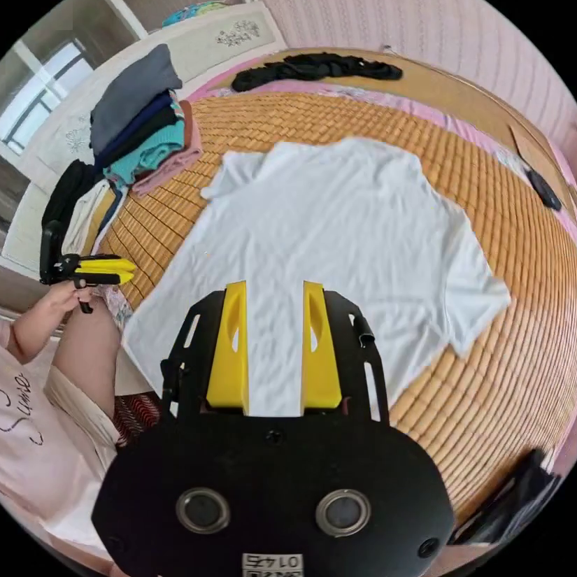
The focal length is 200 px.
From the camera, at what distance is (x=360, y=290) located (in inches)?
10.01

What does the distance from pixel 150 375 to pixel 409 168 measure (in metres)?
0.610

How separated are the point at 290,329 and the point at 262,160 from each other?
1.152 feet

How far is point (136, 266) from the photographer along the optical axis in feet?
1.181

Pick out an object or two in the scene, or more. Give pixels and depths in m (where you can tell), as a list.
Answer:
- white short-sleeve shirt [351, 234]: 0.281 m
- dark garment [315, 70]

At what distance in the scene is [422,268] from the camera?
0.243m

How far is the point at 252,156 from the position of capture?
1.248 feet

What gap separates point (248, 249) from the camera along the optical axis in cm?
30.8

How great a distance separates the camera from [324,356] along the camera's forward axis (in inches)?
2.91

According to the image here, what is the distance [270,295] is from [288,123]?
1.492 feet

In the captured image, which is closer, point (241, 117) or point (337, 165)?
point (337, 165)

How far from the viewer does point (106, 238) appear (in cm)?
44.3

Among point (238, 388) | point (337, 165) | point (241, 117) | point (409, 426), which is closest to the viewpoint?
point (238, 388)

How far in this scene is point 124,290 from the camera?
1.155 ft

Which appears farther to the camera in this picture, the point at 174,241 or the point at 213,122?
the point at 213,122

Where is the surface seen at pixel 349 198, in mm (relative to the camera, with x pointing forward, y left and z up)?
(299, -103, 147)

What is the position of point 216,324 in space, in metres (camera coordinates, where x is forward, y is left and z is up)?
(0.084, 0.032, -0.016)

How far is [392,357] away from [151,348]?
0.384m
